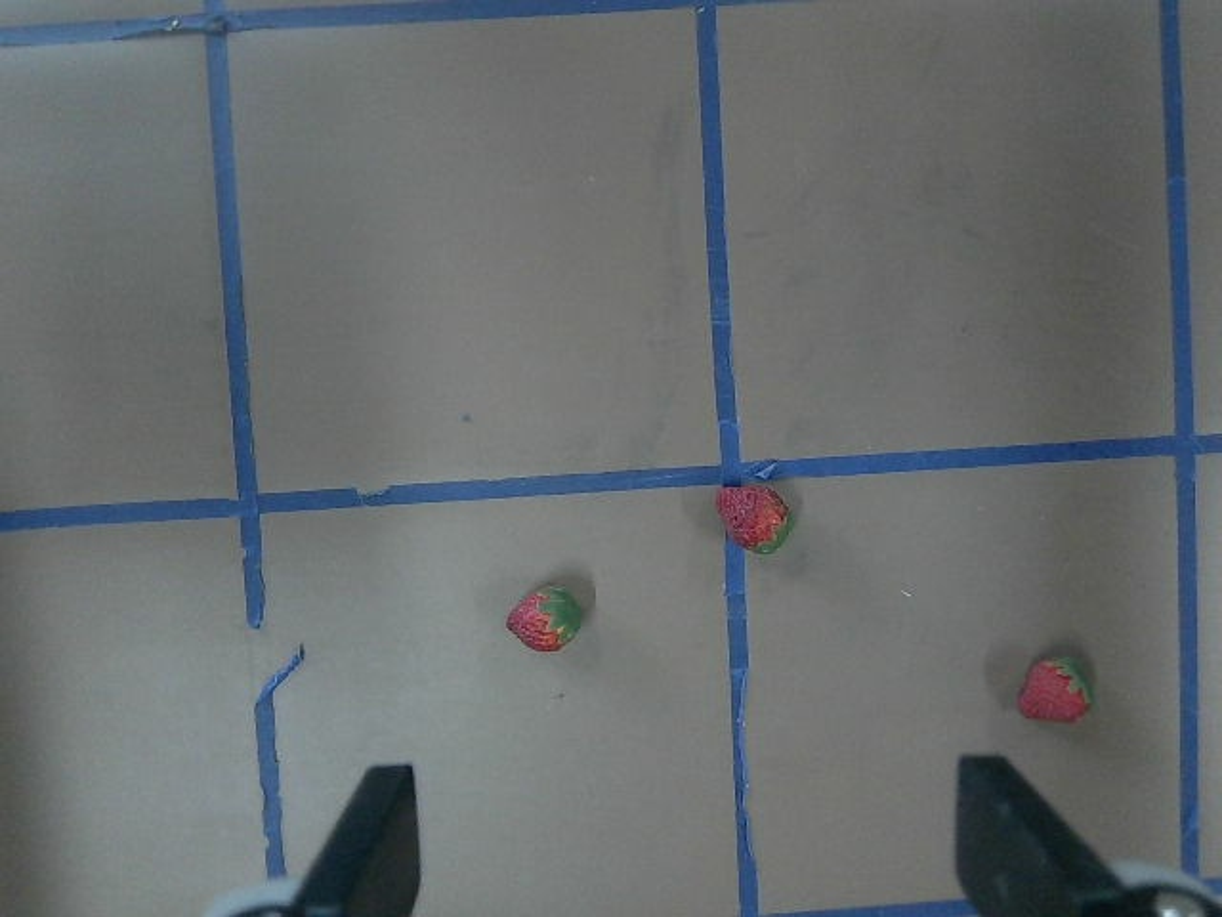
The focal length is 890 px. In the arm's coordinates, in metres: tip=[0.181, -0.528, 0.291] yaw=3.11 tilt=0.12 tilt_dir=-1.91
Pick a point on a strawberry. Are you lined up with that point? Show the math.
Strawberry: pixel (1054, 696)
Where the gripper would land: (624, 580)
Error right in the picture ≈ 0.209 m
Error up in the picture ≈ -0.060 m
Picture right, in the arm's axes = (cos(yaw), sin(yaw)) = (cos(3.11), sin(3.11)) = (-1.000, 0.032)
Picture up, in the arm's axes = (-sin(yaw), cos(yaw)) = (-0.032, -1.000)
Move = error right × picture right + error up × picture up = 0.209 × (-1.000, 0.032) + (-0.060) × (-0.032, -1.000) = (-0.207, 0.067) m
Goal = tip + move = (0.181, -0.528) + (-0.207, 0.067) = (-0.026, -0.461) m
Distance to move = √((-0.207)² + 0.067²) = 0.218 m
Lined up (within 0.02 m)? 0.218 ≥ 0.02, so no
